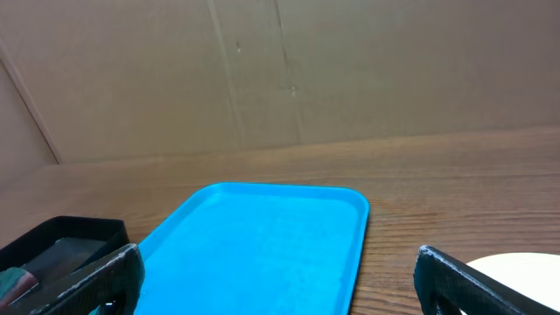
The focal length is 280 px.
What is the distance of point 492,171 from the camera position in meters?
0.413

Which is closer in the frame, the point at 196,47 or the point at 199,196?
the point at 199,196

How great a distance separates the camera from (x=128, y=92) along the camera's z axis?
2.395 ft

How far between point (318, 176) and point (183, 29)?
434mm

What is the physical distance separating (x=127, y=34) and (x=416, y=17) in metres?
0.620

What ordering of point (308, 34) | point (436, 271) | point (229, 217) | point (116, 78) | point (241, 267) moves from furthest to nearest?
point (116, 78) → point (308, 34) → point (229, 217) → point (241, 267) → point (436, 271)

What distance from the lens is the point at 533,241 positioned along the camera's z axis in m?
0.293

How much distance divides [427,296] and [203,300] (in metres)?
0.282

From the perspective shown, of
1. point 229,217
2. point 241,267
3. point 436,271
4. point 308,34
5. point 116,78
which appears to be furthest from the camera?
point 116,78

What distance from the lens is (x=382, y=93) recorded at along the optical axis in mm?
564

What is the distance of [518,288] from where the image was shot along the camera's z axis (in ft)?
0.784

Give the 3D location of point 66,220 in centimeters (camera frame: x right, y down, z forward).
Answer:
(-35.6, 10.7, 47.3)

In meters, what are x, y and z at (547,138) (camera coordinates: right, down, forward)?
(0.443, -0.029, 0.462)

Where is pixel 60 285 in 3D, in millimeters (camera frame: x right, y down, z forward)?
(-50, 30, 65)

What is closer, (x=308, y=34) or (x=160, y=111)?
(x=308, y=34)

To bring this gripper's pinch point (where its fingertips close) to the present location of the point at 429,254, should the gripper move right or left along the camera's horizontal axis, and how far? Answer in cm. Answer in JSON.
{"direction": "right", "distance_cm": 4.7}

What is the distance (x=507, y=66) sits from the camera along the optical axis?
1.603ft

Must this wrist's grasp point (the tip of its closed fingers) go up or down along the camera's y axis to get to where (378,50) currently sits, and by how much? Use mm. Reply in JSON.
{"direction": "up", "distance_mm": 235}

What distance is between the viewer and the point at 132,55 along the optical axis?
26.73 inches

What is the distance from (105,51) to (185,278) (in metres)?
0.622

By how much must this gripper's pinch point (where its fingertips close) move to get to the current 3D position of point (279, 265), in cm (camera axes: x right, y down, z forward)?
(0.3, 9.3, 23.8)

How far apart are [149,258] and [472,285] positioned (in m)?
0.412

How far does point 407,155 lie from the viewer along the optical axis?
0.510 meters

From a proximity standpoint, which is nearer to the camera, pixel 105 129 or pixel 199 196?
pixel 199 196

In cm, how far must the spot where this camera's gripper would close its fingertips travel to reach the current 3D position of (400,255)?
26.7

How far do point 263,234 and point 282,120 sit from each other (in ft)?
1.062

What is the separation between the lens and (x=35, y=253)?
45.4 cm
